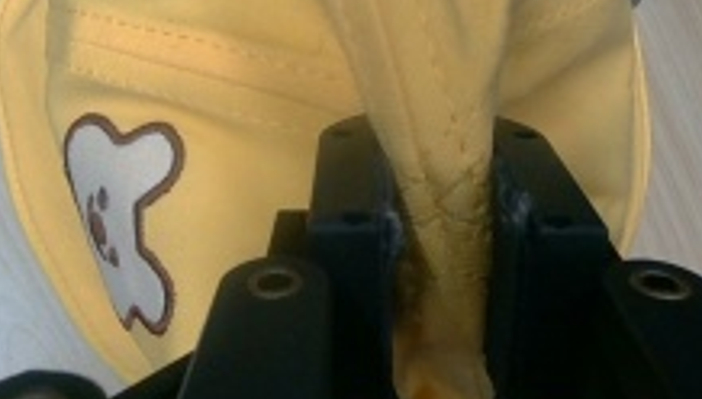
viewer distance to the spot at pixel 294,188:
12.4 centimeters.
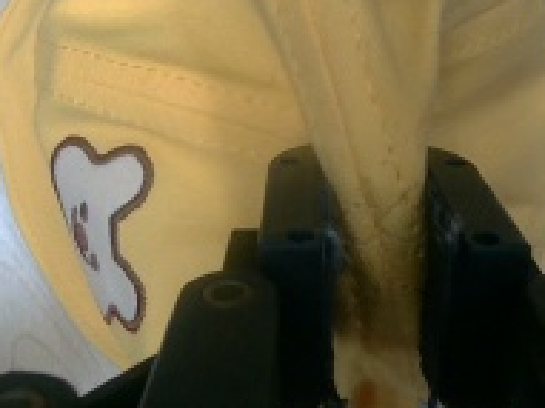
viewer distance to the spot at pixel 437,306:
8.4 centimeters.
